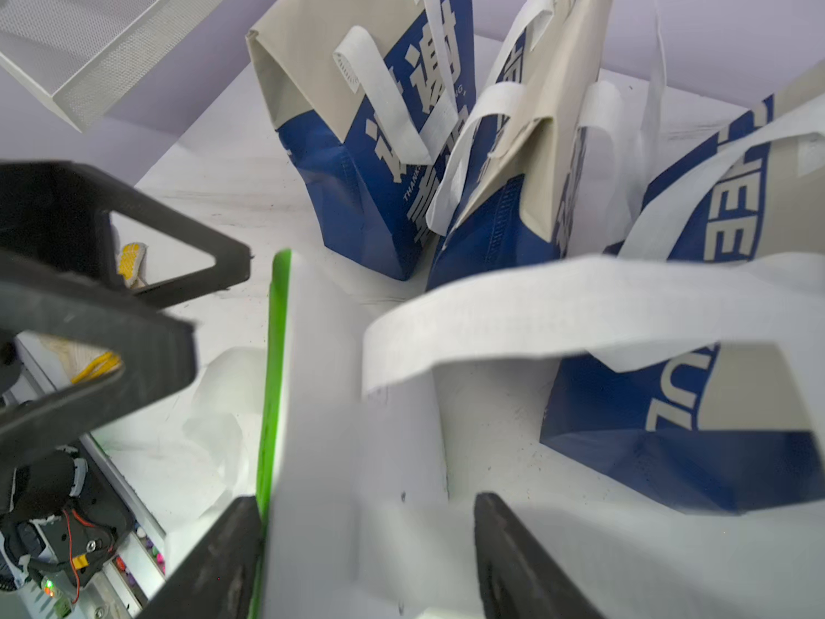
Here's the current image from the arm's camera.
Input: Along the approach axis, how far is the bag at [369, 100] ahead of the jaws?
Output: approximately 0.235 meters
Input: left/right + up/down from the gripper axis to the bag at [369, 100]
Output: 0.003 meters to the right, 0.090 meters up
